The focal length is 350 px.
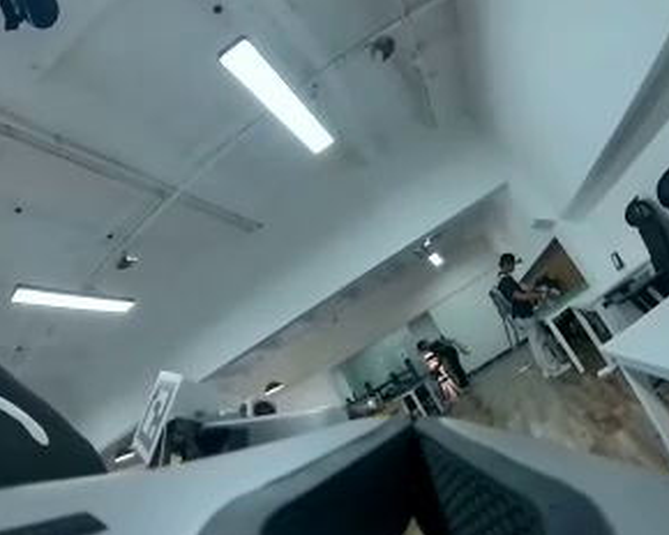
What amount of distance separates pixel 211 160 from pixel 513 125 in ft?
7.728

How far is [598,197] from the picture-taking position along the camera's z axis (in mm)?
2008

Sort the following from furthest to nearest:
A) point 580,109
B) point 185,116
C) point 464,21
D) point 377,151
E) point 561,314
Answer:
point 377,151 > point 561,314 > point 185,116 > point 464,21 > point 580,109

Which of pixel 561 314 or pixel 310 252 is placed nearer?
pixel 561 314

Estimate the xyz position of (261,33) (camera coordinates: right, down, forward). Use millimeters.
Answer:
(-538, -1490, 2060)

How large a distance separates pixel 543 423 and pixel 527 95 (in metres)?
2.496

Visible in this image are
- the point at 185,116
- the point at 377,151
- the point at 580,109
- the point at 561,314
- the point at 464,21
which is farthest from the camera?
the point at 377,151

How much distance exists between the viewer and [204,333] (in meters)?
4.161

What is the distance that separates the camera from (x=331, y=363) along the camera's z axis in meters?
4.866

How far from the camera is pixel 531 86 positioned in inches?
70.23

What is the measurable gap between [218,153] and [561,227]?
3002mm

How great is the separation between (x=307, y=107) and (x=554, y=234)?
2588 millimetres

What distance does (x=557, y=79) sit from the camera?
4.858ft

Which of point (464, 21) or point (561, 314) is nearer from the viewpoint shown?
point (464, 21)

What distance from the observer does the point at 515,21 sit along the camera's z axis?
1506mm

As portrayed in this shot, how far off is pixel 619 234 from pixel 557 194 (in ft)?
1.997

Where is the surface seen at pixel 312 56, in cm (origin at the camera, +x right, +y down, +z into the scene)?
(-21.5, -147.8, 229.0)

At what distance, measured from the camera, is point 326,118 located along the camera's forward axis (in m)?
2.905

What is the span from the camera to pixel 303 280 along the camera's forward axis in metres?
3.772

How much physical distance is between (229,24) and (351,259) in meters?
2.325

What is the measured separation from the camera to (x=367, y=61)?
2.495 m

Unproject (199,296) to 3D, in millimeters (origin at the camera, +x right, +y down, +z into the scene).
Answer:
(-1624, 345, 4278)

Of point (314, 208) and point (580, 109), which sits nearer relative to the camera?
point (580, 109)
